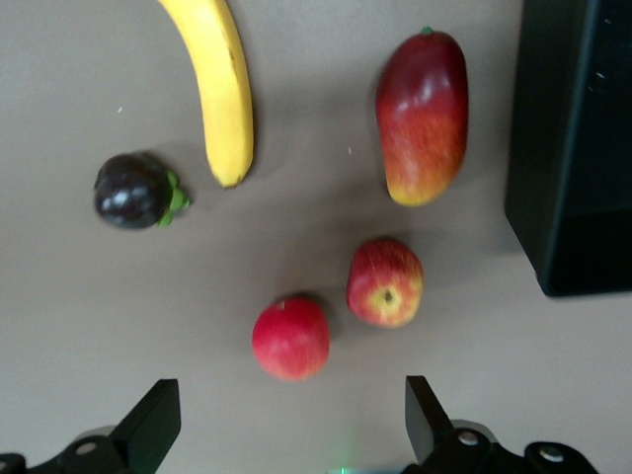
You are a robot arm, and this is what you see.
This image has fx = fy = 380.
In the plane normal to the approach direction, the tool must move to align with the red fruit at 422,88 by seven centimetres right and fifteen centimetres up.
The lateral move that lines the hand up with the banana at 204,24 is six centimetres left.
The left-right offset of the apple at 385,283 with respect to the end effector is six centimetres right.
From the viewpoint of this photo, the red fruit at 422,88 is twenty-four centimetres away.
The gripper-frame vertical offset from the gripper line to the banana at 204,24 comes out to twenty centimetres up.
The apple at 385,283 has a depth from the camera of thirty-one centimetres.
